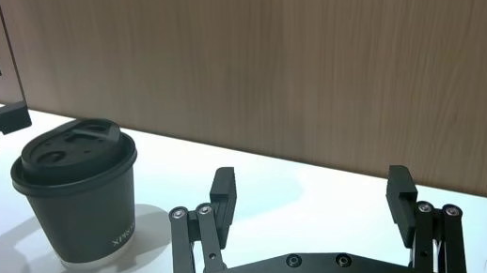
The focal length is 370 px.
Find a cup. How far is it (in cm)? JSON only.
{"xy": [74, 176], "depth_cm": 26.6}
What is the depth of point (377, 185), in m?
0.42
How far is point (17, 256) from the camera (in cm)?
31.8
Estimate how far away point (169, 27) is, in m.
0.46
